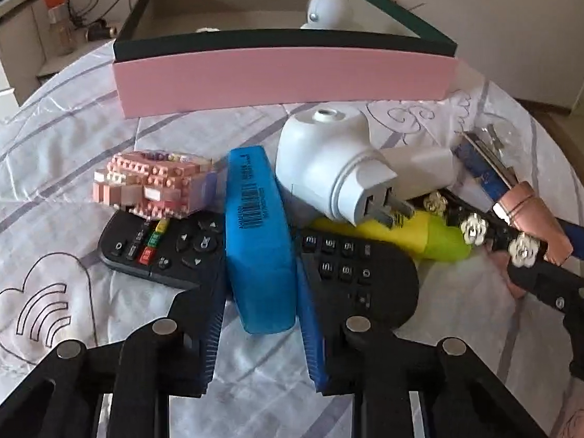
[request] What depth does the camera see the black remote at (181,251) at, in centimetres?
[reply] Approximately 13.5 centimetres.
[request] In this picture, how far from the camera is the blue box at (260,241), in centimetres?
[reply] I'd estimate 11.9 centimetres.
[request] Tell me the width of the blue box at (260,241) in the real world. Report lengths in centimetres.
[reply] Around 2.6 centimetres across.
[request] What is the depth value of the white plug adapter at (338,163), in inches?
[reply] I'd estimate 5.1 inches.
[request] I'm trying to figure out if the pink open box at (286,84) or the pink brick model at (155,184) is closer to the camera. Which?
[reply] Closer: the pink brick model
